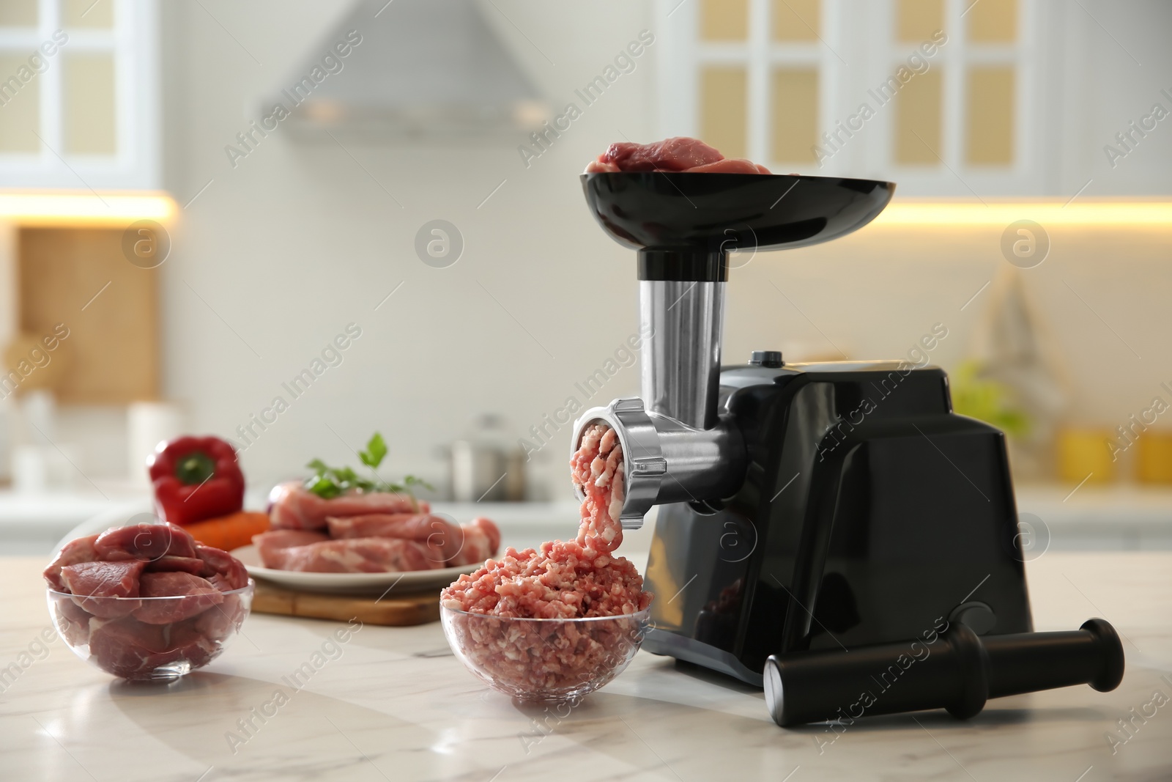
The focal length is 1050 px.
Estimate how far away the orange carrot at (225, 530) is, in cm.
129.8
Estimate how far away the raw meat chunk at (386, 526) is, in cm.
112.4
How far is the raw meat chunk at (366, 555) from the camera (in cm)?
108.5
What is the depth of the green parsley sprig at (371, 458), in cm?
119.8
